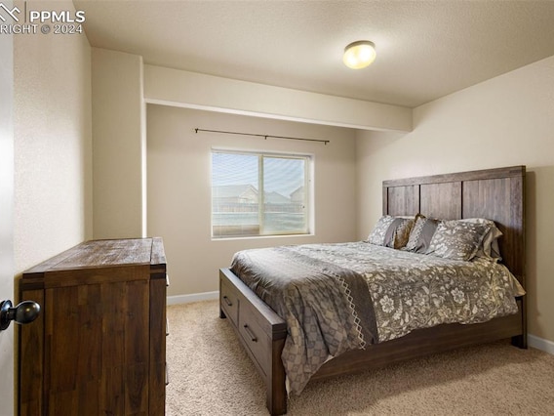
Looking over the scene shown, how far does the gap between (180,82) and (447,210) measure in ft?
10.00

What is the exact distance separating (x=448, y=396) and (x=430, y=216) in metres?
2.00

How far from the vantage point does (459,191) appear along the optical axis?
301 centimetres

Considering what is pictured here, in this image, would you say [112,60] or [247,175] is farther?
[247,175]

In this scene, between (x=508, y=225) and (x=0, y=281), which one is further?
(x=508, y=225)

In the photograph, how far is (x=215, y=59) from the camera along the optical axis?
2437 mm

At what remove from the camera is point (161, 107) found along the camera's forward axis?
341 centimetres

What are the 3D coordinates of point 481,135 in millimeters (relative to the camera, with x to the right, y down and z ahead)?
(2056, -732, 2876)

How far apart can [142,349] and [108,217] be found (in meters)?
1.49

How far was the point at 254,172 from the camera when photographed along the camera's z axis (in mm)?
3996

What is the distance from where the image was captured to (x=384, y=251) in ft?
9.70

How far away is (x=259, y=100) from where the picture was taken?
2907 mm

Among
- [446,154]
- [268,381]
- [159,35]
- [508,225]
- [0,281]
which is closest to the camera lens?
[0,281]

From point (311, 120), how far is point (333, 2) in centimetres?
146

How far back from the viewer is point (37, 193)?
1269 millimetres

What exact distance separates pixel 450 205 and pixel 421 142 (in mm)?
898

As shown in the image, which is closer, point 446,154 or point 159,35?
point 159,35

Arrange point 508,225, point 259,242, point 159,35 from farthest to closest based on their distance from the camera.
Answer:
point 259,242 > point 508,225 > point 159,35

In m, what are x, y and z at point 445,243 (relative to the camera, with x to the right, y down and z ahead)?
(1.55, 0.33, 2.63)

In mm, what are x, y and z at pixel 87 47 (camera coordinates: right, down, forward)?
(-1439, -1217, 2146)

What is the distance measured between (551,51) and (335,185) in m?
2.67

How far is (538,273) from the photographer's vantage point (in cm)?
248

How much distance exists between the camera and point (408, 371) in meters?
2.07
